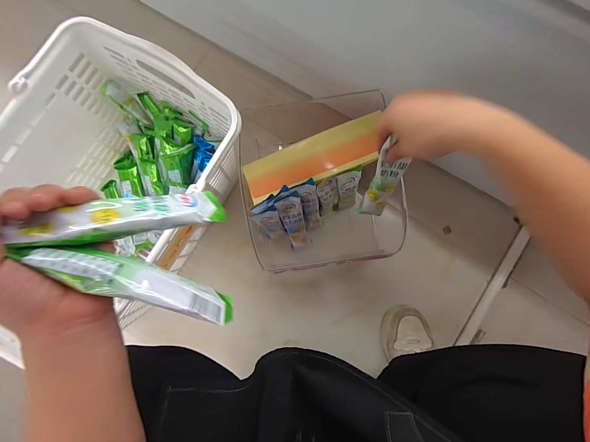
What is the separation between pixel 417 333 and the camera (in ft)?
1.751

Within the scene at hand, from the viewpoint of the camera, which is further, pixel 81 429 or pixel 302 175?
pixel 302 175

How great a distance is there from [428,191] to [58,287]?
613 millimetres

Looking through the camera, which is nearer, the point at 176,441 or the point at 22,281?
the point at 22,281

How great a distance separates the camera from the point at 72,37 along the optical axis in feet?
1.363

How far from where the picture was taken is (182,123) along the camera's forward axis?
0.497m

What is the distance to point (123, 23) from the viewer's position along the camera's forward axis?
27.07 inches

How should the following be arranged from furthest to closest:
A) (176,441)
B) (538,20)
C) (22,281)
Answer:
(538,20) → (176,441) → (22,281)

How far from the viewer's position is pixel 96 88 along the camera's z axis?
0.482m

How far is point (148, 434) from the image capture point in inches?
9.93

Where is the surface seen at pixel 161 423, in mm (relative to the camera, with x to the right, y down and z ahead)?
(-122, 185, 260)

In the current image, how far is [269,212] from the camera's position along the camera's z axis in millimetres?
449

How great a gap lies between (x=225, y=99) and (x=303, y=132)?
26.9 centimetres

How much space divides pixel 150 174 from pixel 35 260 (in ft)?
1.256

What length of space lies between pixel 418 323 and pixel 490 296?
165 millimetres

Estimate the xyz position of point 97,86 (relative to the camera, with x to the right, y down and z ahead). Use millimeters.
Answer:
(-333, -228, 481)

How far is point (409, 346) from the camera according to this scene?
0.519 meters

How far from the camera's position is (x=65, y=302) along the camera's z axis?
0.188 m

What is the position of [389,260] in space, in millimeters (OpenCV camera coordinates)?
(195, 82, 592)

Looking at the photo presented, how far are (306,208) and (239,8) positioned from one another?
0.375 meters

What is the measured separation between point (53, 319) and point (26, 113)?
15.45 inches

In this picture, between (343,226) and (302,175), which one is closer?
(302,175)

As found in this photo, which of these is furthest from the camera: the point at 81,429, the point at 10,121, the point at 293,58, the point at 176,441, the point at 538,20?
the point at 293,58
